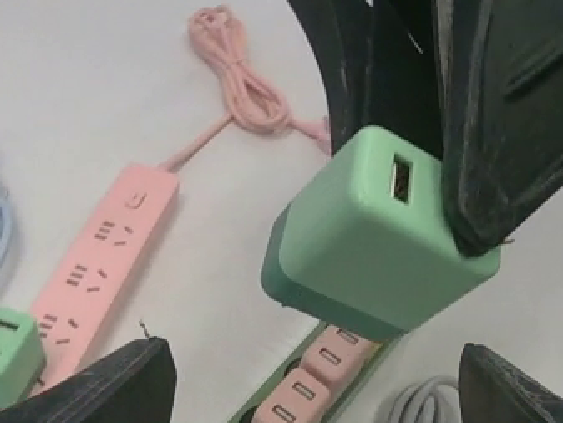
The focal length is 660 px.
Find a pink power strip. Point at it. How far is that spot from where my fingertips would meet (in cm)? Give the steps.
Where the fingertips would meet: at (314, 351), depth ≈ 15.0 cm
Pink power strip: at (81, 295), depth ≈ 41.0 cm
Ahead = object depth − fingertip depth = 41.0 − 15.0 = 26.0 cm
Right of the fingertips ≈ -15.5 cm
Down from the fingertips ≈ -0.7 cm
Distance = √(ahead² + right² + down²) = √(26.0² + (-15.5)² + (-0.7)²) = 30.3 cm
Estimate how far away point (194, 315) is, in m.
0.451
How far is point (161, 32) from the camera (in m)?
0.651
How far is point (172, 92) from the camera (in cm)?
59.6
